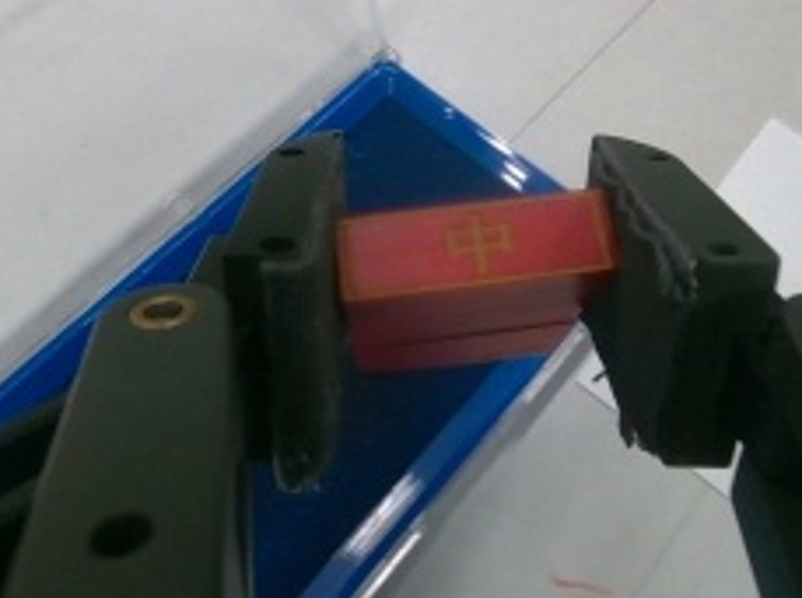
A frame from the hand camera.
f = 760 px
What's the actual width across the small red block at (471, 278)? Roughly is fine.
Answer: 35 mm
